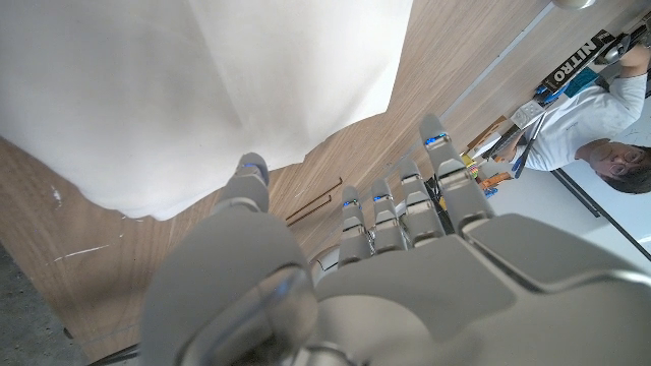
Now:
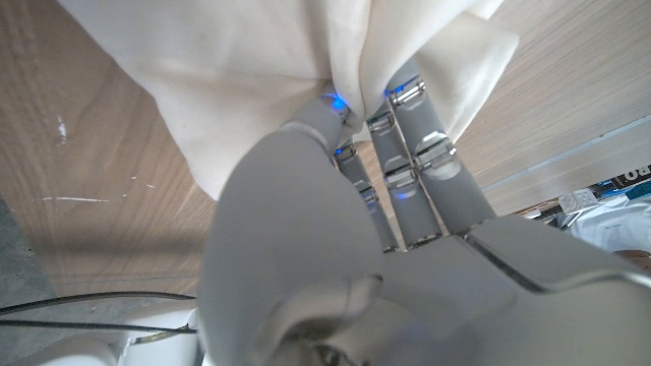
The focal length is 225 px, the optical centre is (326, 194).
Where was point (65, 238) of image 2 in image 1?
[82, 292]
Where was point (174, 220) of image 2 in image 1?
[169, 245]
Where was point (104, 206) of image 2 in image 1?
[106, 251]
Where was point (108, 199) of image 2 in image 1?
[108, 244]
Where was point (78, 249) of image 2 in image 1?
[96, 300]
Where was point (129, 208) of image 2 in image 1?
[128, 246]
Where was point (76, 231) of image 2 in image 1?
[90, 282]
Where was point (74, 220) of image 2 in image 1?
[85, 272]
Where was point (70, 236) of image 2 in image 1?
[86, 289]
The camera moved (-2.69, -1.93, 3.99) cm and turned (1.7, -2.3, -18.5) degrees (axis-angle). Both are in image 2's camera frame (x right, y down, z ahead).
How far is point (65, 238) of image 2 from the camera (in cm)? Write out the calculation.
Same point in image 1: (82, 292)
Lens distortion: small, but non-square pixels can throw off triangulation
Depth ≈ 20.2 cm
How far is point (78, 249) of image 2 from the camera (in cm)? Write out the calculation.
Same point in image 1: (96, 300)
Lens distortion: small, but non-square pixels can throw off triangulation
Depth ≈ 22.5 cm
